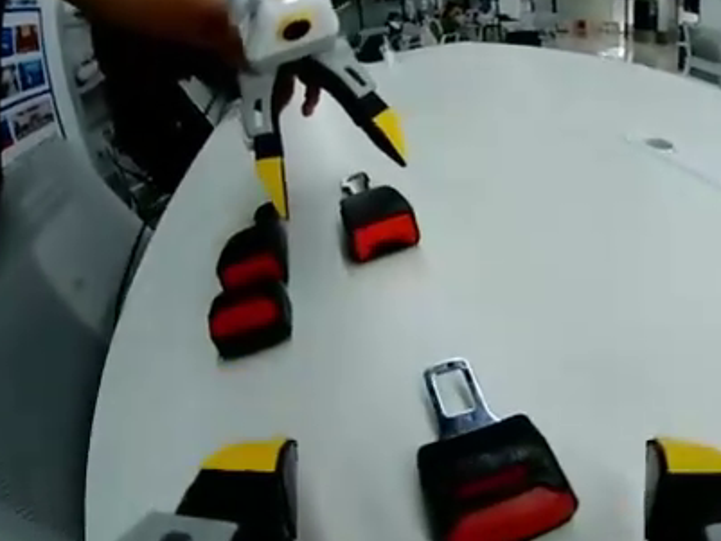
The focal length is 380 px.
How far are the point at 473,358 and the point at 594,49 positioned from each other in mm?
6176

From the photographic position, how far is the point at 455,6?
15.809 ft

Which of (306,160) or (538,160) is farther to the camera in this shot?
(306,160)

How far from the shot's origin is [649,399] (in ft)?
0.420

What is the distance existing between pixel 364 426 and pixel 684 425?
5.87 inches

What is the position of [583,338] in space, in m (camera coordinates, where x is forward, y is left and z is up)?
(0.168, -0.112, -0.036)

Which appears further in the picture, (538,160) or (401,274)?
(538,160)

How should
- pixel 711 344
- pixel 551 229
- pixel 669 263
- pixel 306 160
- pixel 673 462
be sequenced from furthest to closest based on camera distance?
pixel 306 160 > pixel 551 229 > pixel 669 263 > pixel 711 344 > pixel 673 462

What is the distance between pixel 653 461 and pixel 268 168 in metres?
0.298

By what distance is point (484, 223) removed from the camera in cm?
27.2

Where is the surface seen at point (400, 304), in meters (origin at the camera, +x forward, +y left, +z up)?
(0.227, -0.024, -0.020)

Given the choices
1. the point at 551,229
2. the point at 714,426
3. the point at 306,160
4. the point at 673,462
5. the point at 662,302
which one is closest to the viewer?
the point at 673,462

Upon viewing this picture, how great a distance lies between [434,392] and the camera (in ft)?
0.521

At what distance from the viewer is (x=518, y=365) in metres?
0.169

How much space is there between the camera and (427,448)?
0.129 m

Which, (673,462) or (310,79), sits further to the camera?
(310,79)

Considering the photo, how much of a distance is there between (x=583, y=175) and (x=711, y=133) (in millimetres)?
291

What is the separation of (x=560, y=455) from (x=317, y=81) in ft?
1.044

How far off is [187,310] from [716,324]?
14.39 inches

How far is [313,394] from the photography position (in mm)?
191

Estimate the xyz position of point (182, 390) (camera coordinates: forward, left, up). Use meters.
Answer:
(0.217, 0.118, -0.073)

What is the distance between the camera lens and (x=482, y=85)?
66.1 cm

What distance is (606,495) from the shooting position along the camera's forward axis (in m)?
0.106
